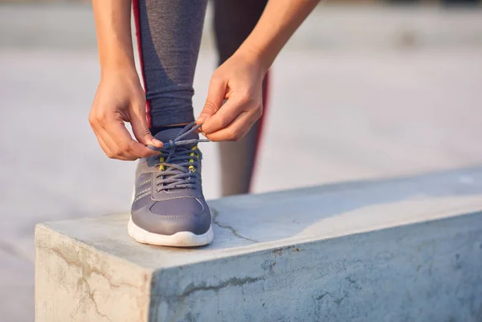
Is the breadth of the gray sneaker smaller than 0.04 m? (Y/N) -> N
